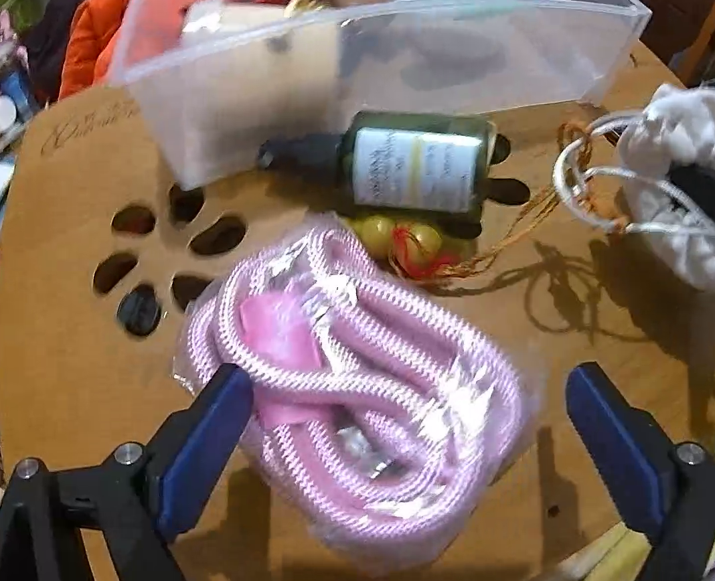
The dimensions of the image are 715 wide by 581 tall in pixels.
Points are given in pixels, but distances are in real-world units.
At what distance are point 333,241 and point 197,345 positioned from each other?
59 mm

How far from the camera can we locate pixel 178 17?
21.5 cm

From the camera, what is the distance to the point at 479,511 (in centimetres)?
12.7

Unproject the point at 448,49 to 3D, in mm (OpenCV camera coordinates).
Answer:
(37, -102, 151)

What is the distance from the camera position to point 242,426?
0.360 feet

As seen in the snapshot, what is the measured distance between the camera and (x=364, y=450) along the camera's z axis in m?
0.122

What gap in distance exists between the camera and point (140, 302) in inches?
6.25

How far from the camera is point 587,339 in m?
0.151

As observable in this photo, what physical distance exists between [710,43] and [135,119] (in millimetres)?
1662

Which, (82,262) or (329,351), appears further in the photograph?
(82,262)

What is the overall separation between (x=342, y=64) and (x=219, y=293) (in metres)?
0.098

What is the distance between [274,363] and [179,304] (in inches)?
2.45

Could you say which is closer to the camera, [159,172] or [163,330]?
[163,330]

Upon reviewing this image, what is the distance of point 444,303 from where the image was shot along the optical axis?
0.520ft

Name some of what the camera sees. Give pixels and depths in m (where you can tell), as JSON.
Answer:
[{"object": "green bottle", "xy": [411, 163], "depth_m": 0.136}, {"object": "plastic wrap", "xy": [364, 391], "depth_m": 0.121}, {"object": "clear plastic box", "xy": [384, 43]}]

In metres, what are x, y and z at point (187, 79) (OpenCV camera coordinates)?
(-0.064, -0.073, 0.125)

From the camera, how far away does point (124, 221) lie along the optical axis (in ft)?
0.586

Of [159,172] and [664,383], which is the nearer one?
[664,383]
